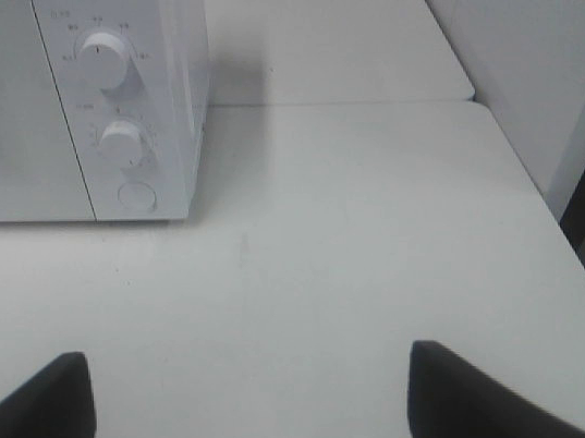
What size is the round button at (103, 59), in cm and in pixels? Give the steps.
True size ~ 3.9 cm
Edges: (92, 83), (115, 35)
Size in pixels = sqrt((115 - 92)**2 + (83 - 35)**2) = 53 px
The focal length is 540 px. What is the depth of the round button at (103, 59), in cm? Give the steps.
Depth = focal length * true size / size in pixels = 540 * 3.9 / 53 = 39.7 cm
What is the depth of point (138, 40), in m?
0.409
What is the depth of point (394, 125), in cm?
67.6
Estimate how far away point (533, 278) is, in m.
0.494
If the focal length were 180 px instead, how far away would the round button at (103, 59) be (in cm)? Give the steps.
Depth = focal length * true size / size in pixels = 180 * 3.9 / 53 = 13.2 cm
